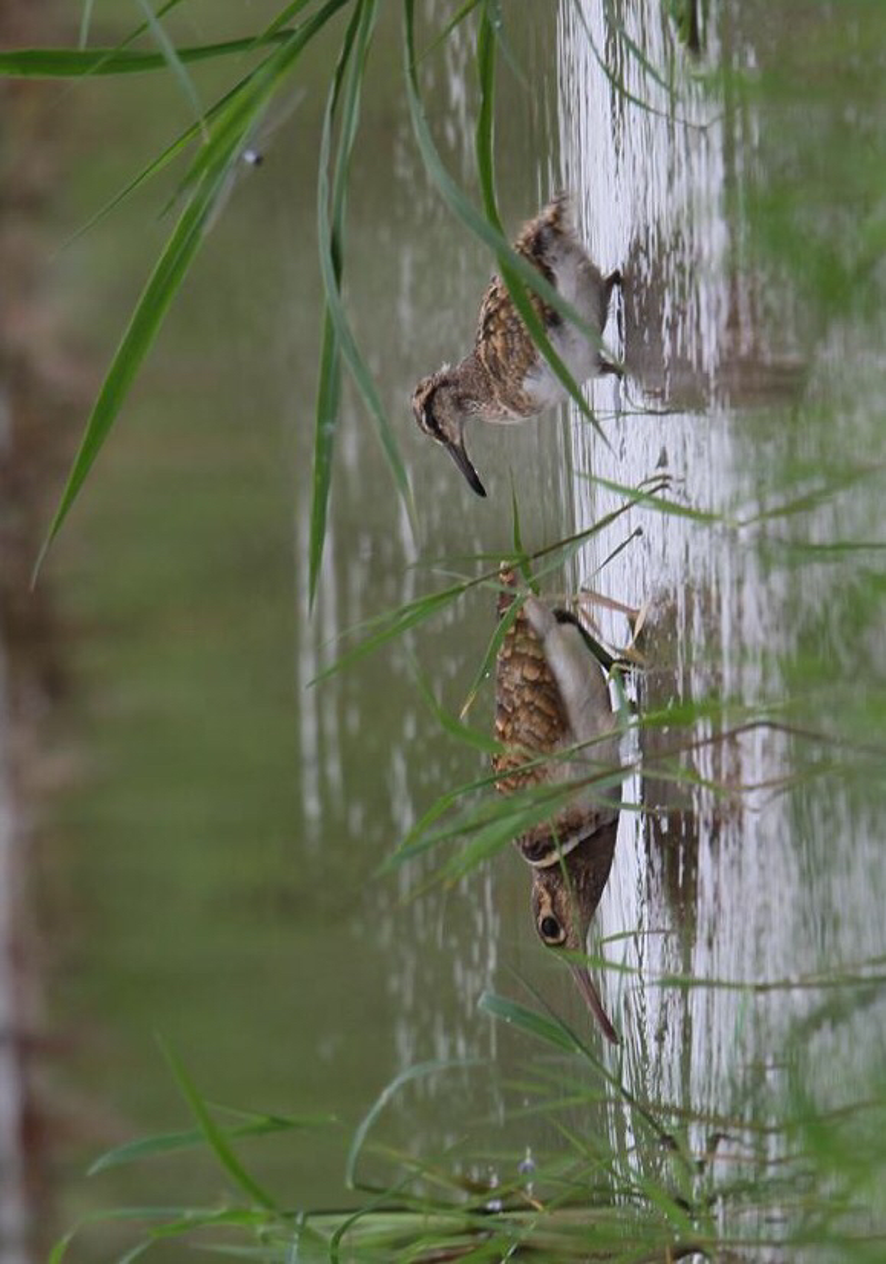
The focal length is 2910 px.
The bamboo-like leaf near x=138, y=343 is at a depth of 1.23 m.
